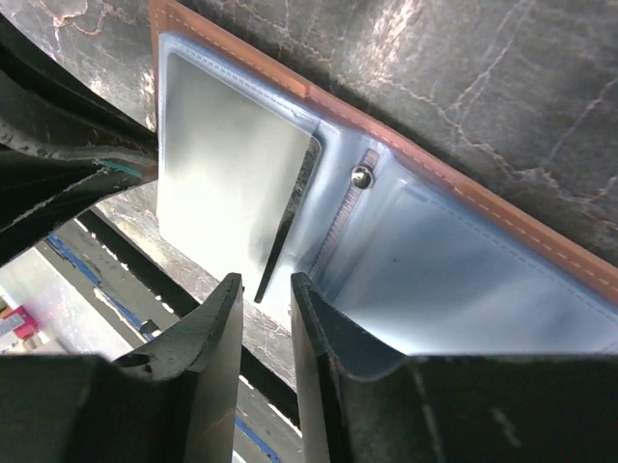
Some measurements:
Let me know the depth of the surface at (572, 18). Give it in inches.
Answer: The depth is 2.9 inches.
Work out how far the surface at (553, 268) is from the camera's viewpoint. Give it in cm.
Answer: About 9.7 centimetres from the camera.
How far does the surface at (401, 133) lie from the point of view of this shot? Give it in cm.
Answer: Roughly 10.4 centimetres.
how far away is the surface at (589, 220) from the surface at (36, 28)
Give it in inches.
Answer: Estimated: 8.6 inches.
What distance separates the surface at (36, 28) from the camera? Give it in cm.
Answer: Around 17.7 centimetres.
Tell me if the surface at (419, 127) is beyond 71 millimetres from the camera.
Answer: yes
